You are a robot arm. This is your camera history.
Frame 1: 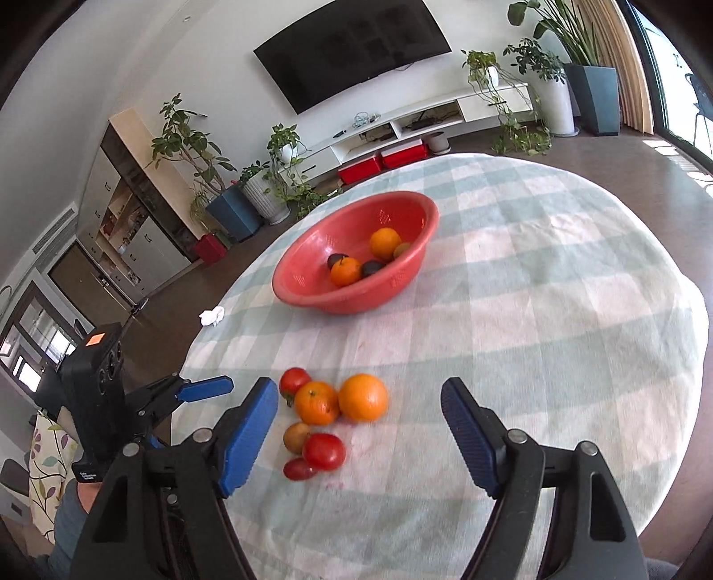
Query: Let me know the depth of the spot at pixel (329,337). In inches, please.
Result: Somewhere near 11.1 in.
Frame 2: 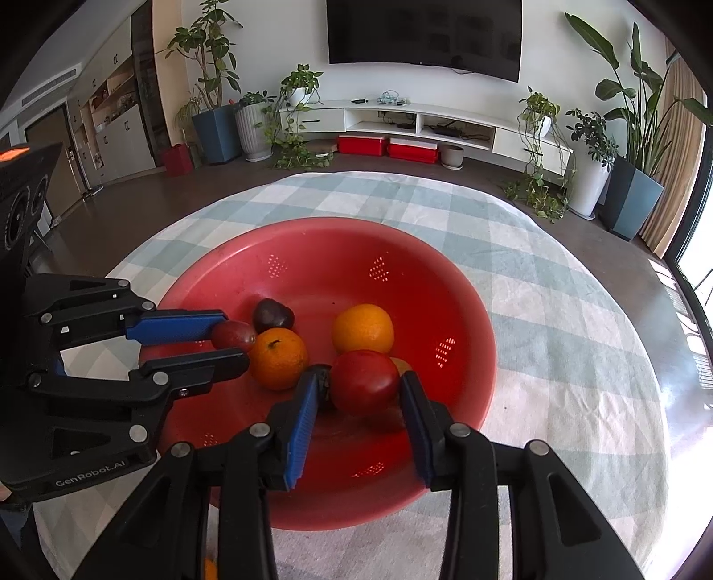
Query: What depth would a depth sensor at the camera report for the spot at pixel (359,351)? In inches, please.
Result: Around 4.8 in.
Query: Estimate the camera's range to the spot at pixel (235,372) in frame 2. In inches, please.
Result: It's about 5.0 in away.
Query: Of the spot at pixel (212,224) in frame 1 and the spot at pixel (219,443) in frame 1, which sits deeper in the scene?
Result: The spot at pixel (212,224) in frame 1 is more distant.
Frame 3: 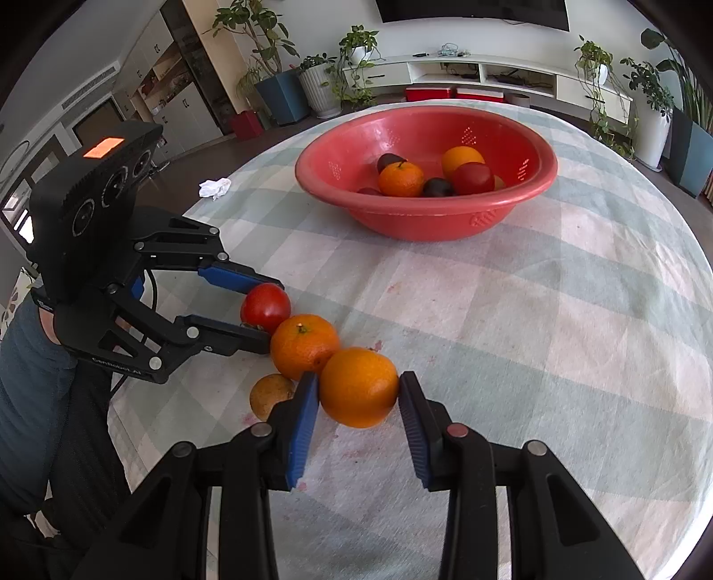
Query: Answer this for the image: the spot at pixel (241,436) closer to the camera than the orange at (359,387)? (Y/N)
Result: Y
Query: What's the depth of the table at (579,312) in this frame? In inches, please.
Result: 4.9 in.
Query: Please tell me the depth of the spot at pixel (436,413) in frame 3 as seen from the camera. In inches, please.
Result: Depth: 3.5 in.
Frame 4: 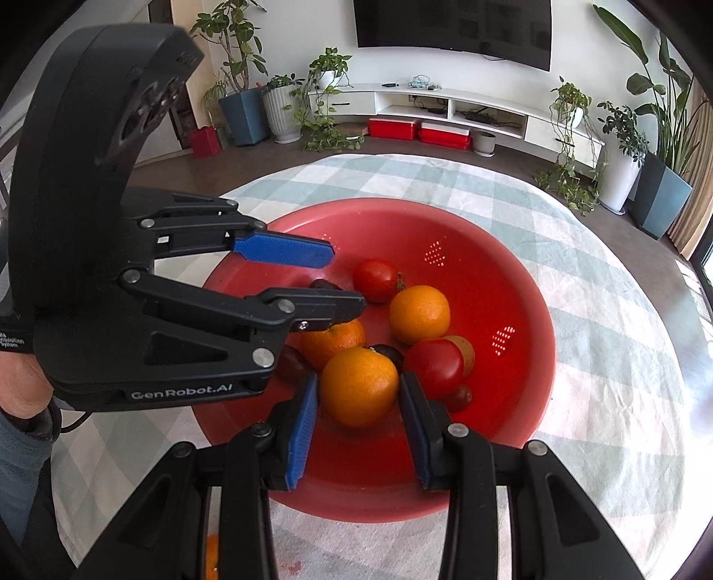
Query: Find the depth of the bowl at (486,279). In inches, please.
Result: Roughly 6.2 in from the viewpoint.
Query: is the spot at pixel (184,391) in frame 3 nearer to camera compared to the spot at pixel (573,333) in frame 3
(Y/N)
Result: N
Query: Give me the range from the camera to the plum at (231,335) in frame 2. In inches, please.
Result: Depth: 5.1 in.
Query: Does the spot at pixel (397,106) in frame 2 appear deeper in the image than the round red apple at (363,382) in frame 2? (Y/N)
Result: Y
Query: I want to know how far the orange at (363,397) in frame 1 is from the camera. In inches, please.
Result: I'd estimate 7.2 in.
